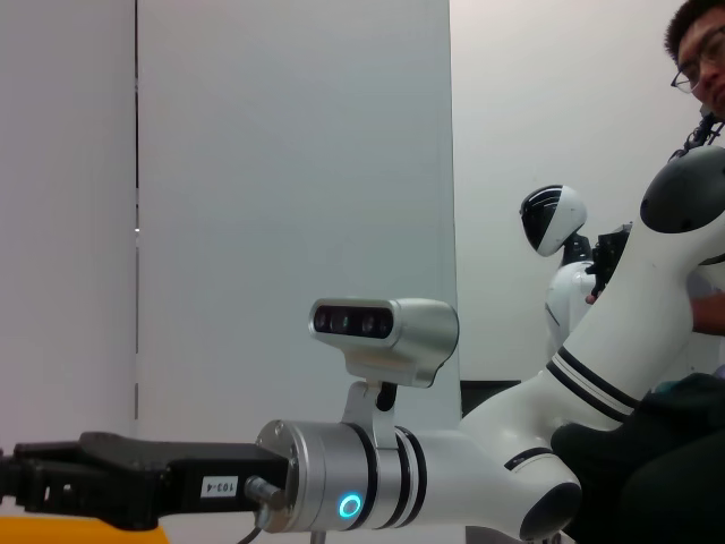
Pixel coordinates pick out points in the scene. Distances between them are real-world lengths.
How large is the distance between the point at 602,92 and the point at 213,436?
227.3 centimetres

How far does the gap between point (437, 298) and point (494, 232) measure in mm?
1943

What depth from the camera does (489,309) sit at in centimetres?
269.7

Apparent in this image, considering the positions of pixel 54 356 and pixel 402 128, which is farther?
pixel 402 128

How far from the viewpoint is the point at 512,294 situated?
2.683 m

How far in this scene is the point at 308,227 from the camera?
832 millimetres

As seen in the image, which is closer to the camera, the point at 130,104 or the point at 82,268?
the point at 82,268

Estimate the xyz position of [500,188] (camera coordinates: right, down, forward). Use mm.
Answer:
(563, -333, 2672)

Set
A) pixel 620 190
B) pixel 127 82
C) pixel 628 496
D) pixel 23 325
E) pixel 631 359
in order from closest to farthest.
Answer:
pixel 631 359 < pixel 23 325 < pixel 127 82 < pixel 628 496 < pixel 620 190

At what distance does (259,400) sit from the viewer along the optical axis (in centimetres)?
83.0

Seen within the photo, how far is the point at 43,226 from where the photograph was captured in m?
0.692

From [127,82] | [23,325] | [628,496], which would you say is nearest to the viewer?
[23,325]

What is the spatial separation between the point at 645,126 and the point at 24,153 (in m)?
2.415

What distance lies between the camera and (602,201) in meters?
2.601

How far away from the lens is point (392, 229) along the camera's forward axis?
81.5cm

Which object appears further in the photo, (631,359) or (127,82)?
(127,82)

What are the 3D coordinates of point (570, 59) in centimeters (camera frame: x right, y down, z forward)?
(81.8, -81.7, 264.0)

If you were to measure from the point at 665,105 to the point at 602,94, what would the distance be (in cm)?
22.9

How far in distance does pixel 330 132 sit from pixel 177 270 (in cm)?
25.4

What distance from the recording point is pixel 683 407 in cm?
113.8

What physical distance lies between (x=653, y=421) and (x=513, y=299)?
60.72 inches

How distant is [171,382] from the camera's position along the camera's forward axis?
2.786 ft

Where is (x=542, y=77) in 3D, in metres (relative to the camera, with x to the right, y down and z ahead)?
(0.717, -0.754, 2.656)
